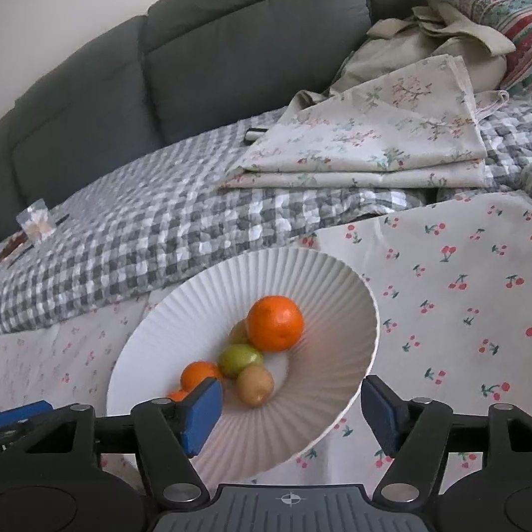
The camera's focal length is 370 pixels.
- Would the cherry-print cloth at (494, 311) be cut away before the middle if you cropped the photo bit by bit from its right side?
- yes
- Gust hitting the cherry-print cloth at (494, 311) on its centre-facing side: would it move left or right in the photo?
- right
